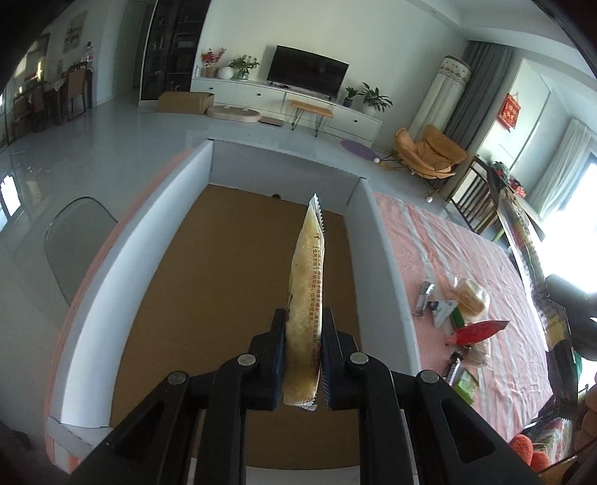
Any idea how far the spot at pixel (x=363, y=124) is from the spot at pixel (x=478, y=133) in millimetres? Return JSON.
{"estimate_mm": 1436}
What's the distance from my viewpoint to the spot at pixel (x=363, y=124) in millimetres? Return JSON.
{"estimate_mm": 2415}
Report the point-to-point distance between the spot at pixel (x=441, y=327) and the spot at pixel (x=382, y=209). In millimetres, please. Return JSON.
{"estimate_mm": 326}
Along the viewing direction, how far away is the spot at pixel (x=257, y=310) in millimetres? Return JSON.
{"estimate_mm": 278}
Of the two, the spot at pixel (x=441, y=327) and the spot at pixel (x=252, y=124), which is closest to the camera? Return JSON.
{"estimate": "spot at pixel (x=441, y=327)"}
